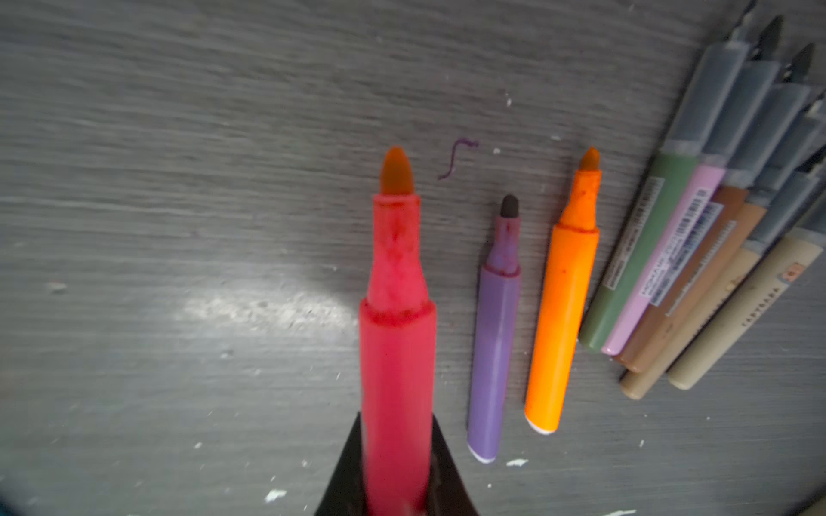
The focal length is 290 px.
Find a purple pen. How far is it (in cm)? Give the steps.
Position in the image: (500, 274)
Edge pixels: (476, 327), (514, 330)
Size in pixels = sqrt((514 - 476)**2 + (330 - 327)**2) = 38 px
Physical size ~ 1.5 cm
Depth = focal length * physical size / size in pixels = 290 * 1.5 / 38 = 11.4 cm
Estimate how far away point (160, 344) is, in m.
0.112
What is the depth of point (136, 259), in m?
0.099
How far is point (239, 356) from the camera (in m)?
0.118
